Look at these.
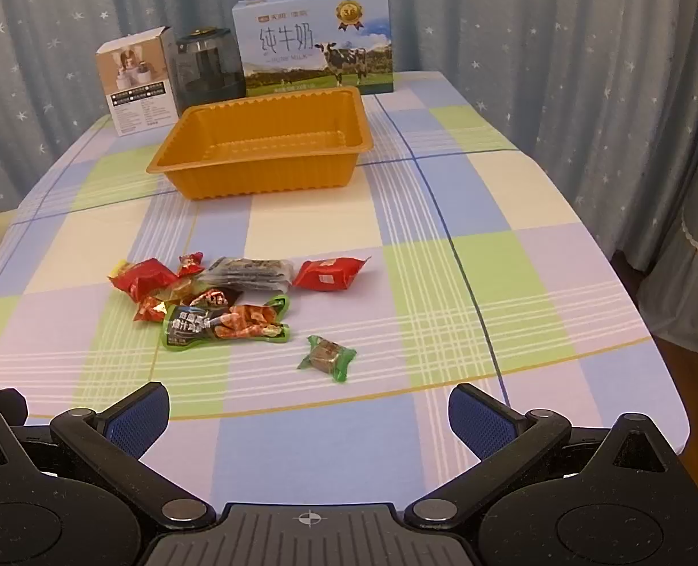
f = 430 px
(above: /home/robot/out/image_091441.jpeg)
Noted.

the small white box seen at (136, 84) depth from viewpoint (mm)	665
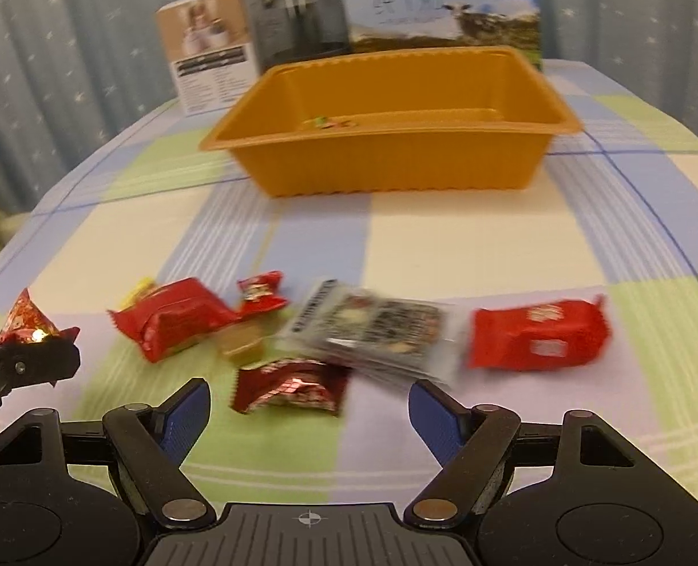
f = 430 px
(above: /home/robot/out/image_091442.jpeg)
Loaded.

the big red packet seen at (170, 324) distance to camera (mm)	205
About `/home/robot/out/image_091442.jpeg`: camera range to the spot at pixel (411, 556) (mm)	48
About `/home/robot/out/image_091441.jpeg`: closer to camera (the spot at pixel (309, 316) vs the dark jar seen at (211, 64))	spot at pixel (309, 316)
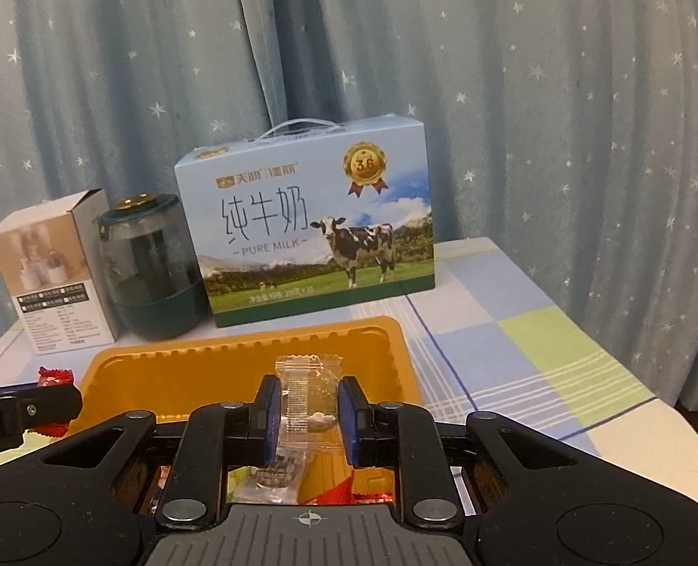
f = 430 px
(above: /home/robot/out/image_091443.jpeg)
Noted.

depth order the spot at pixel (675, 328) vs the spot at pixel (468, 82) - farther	spot at pixel (675, 328)
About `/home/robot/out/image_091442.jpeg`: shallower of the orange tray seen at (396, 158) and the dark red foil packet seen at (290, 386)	dark red foil packet
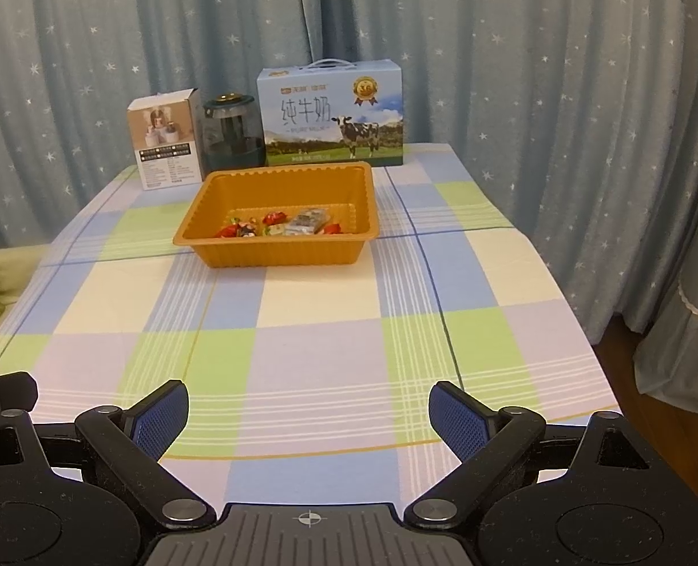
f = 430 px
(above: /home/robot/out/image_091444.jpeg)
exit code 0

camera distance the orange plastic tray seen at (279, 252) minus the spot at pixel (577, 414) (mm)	191
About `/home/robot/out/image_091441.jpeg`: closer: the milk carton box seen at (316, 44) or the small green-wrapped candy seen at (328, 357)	small green-wrapped candy
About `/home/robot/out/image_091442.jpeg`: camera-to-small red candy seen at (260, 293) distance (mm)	226
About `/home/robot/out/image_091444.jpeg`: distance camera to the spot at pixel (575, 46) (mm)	897
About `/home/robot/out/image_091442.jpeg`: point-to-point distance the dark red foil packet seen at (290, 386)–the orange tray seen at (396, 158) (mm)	182
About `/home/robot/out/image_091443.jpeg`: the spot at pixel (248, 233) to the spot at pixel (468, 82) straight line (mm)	421
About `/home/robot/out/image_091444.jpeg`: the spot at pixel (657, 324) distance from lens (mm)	1208
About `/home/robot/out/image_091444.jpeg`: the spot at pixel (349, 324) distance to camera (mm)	495
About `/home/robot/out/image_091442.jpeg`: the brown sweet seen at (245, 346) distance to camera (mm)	205
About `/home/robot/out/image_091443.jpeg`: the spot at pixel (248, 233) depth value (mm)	459
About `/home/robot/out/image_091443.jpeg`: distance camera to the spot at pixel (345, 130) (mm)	441
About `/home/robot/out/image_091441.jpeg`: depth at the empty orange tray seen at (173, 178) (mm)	489
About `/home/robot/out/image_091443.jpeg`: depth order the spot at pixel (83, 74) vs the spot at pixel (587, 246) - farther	spot at pixel (587, 246)
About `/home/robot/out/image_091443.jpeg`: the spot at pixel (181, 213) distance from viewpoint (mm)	458
